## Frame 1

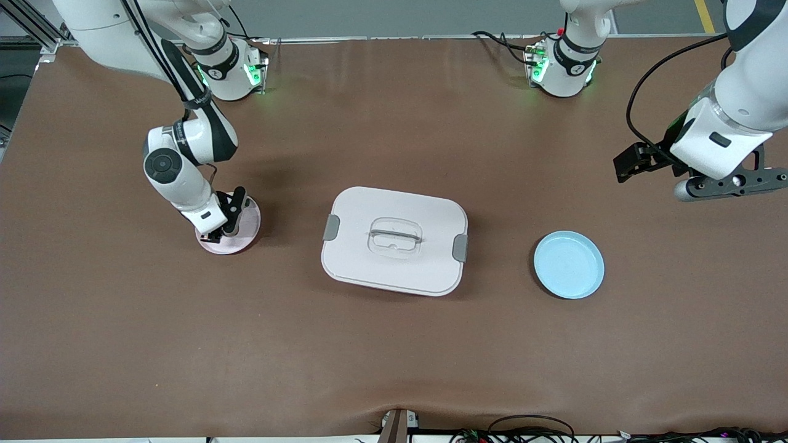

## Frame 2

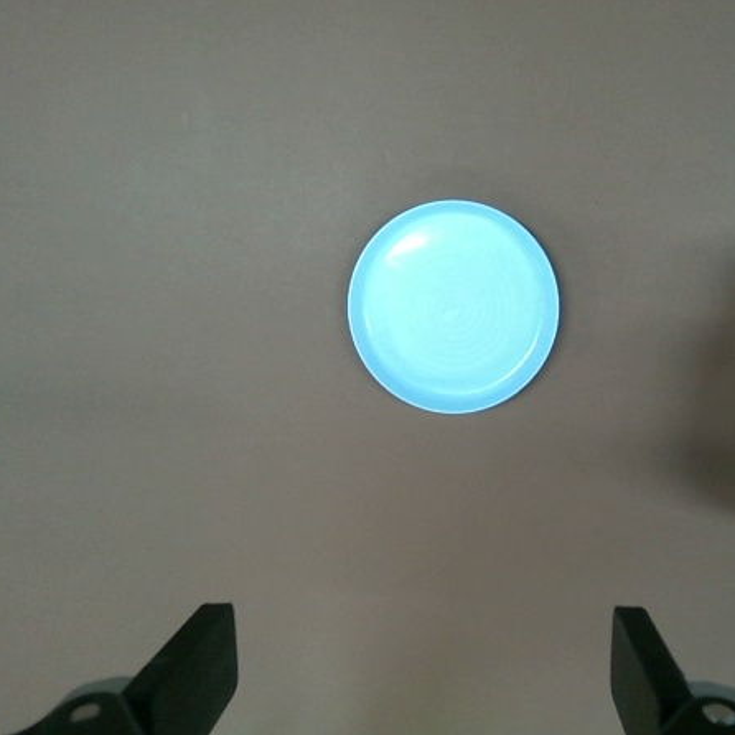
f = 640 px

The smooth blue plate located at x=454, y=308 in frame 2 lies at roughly fifty-seven centimetres from the camera.
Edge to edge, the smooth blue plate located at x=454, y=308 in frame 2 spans nineteen centimetres.
